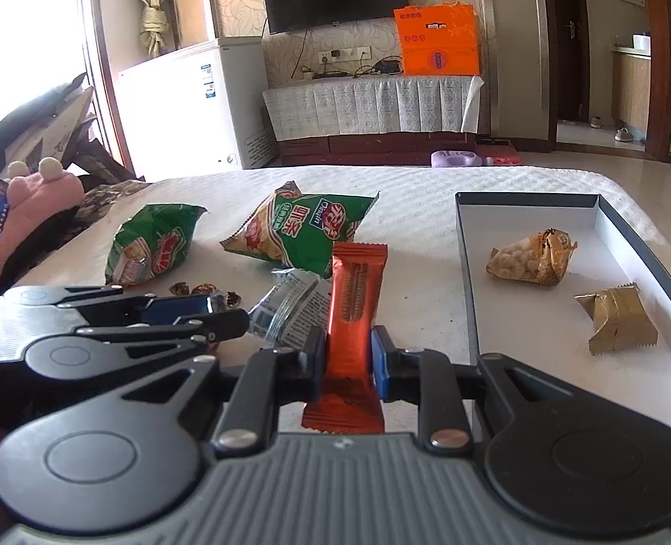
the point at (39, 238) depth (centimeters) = 50.8
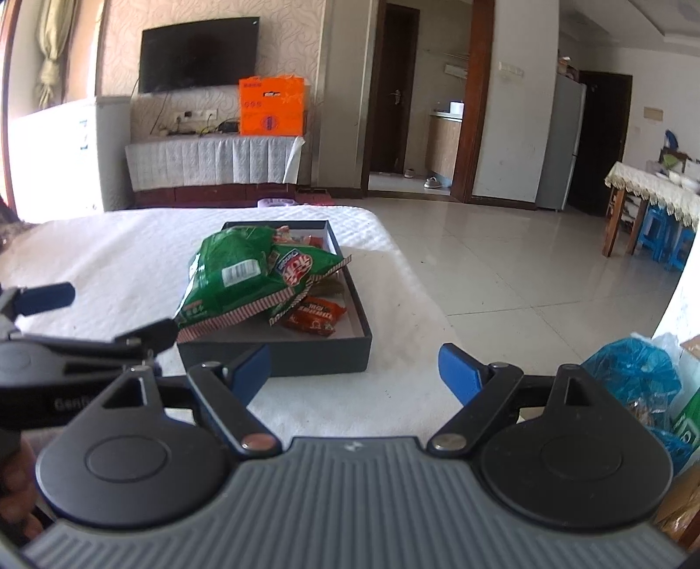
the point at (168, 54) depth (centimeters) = 163.7
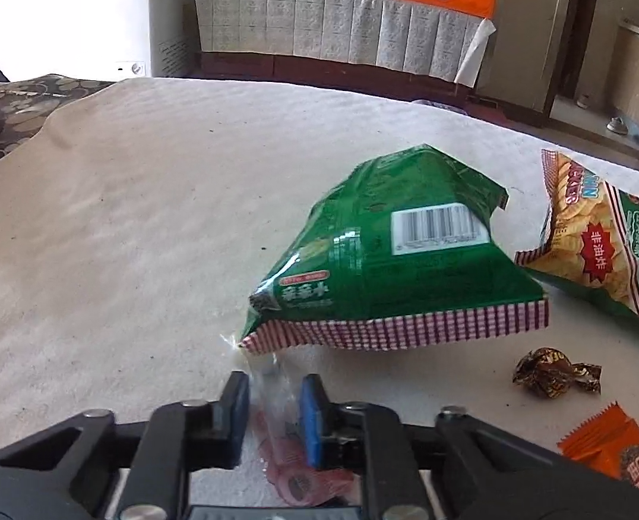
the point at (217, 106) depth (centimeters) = 42.2
